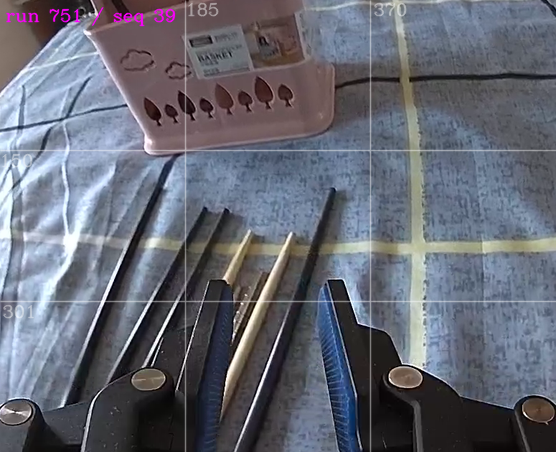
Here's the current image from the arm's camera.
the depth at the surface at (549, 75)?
27.1 centimeters
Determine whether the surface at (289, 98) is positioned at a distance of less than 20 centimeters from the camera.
no
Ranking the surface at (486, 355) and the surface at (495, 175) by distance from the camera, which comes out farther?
the surface at (495, 175)
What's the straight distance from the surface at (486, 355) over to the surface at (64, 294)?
23.8 centimeters
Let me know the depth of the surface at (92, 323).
23.3 centimeters
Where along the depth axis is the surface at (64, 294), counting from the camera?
25.3 centimeters
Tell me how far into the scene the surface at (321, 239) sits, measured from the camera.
23.3 centimeters
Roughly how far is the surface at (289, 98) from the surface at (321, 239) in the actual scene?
10.4 centimeters
